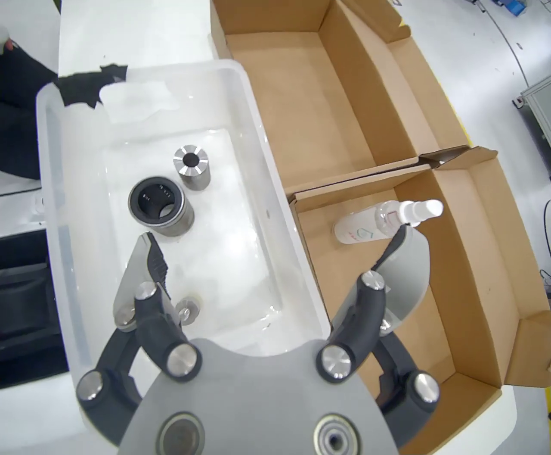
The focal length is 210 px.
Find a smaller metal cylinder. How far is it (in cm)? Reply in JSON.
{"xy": [190, 158], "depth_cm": 23.3}
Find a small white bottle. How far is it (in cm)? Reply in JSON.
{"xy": [379, 222], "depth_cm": 21.0}
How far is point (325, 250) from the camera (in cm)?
29.0
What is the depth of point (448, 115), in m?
0.399
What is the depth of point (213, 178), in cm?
28.1
